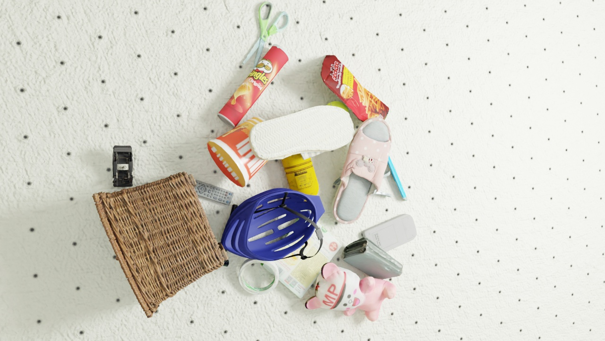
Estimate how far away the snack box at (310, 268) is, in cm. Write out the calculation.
Opposite edges: (330, 232), (283, 285)
Physical span parallel to the image plane ≈ 17.1 cm
Apparent span = sqrt((330 - 283)^2 + (285 - 232)^2) = 71 px
Focal length ≈ 430 px
Depth = focal length * physical span / apparent span = 430 * 17.1 / 71 = 103.6 cm
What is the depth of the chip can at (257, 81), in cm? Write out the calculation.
Opposite edges: (282, 49), (224, 122)
Physical span parallel to the image plane ≈ 21.5 cm
Apparent span = sqrt((282 - 224)^2 + (122 - 49)^2) = 93 px
Depth = focal length * physical span / apparent span = 430 * 21.5 / 93 = 99.4 cm
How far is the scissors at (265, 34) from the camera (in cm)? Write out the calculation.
Opposite edges: (272, 5), (253, 66)
Physical span parallel to the image plane ≈ 15.1 cm
Apparent span = sqrt((272 - 253)^2 + (66 - 5)^2) = 64 px
Depth = focal length * physical span / apparent span = 430 * 15.1 / 64 = 101.5 cm
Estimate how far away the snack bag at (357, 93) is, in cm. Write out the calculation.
Opposite edges: (323, 60), (384, 118)
Physical span parallel to the image plane ≈ 20.8 cm
Apparent span = sqrt((384 - 323)^2 + (118 - 60)^2) = 84 px
Depth = focal length * physical span / apparent span = 430 * 20.8 / 84 = 106.5 cm
